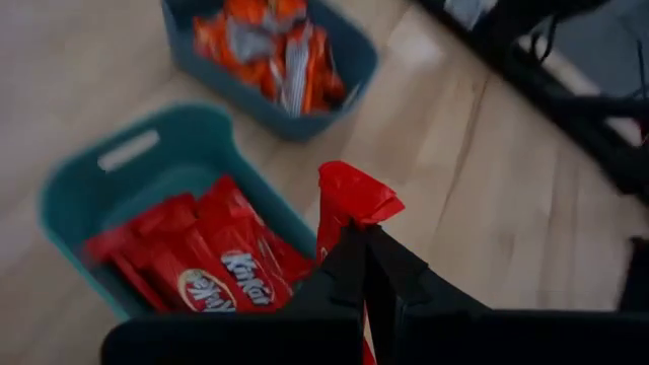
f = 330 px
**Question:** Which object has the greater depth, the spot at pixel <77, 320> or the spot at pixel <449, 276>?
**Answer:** spot at pixel <449, 276>

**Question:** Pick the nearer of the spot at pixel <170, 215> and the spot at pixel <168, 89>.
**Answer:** spot at pixel <170, 215>

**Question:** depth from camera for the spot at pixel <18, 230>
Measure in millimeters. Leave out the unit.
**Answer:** 177

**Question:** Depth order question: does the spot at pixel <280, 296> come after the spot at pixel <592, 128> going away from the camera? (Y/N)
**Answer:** N

